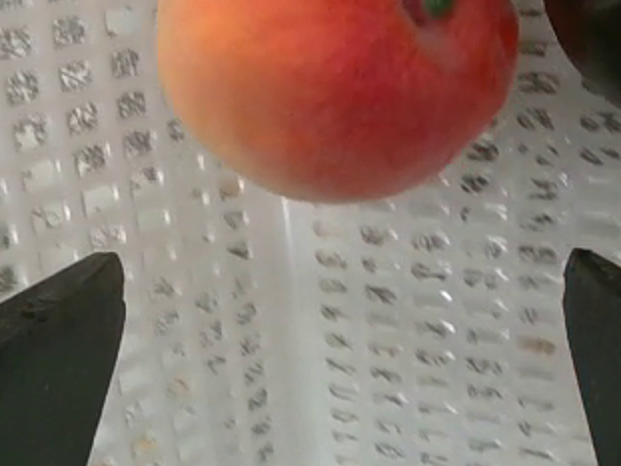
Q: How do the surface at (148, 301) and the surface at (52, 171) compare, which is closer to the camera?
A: the surface at (52, 171)
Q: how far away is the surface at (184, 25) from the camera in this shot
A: 147 mm
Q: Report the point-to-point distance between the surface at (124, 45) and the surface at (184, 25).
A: 51 mm
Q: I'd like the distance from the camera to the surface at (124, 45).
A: 192 mm
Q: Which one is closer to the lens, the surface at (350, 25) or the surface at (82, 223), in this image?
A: the surface at (350, 25)
